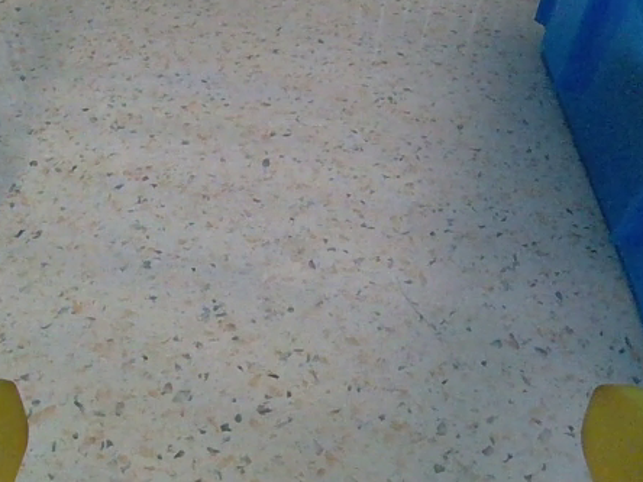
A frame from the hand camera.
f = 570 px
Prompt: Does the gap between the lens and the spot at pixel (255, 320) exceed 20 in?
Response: no

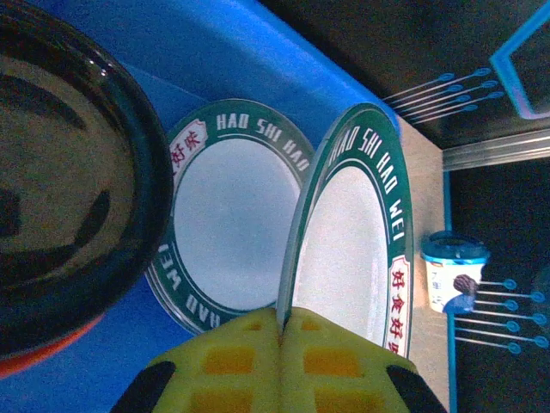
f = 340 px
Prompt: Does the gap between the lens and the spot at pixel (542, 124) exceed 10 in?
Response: yes

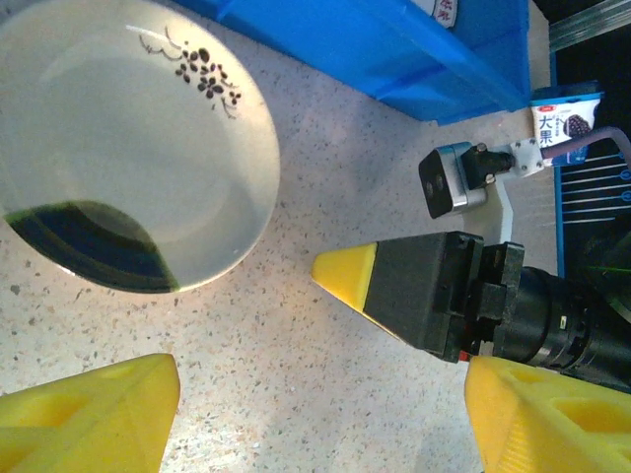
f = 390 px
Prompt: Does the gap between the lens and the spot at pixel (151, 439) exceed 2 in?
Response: yes

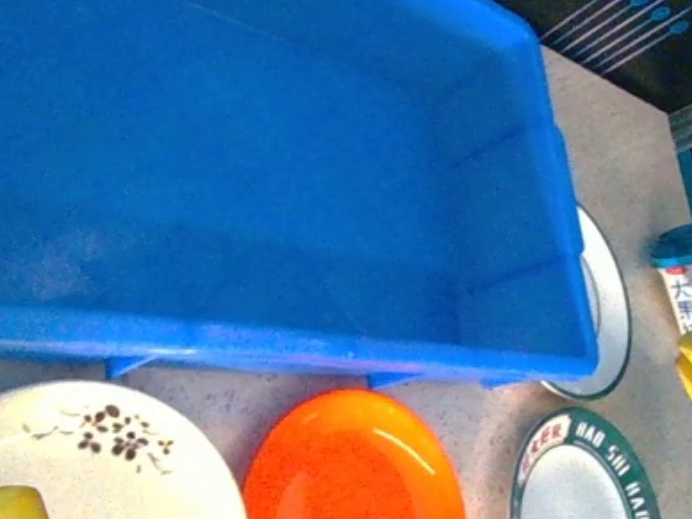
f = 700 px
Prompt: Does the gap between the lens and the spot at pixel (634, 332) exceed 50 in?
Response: no

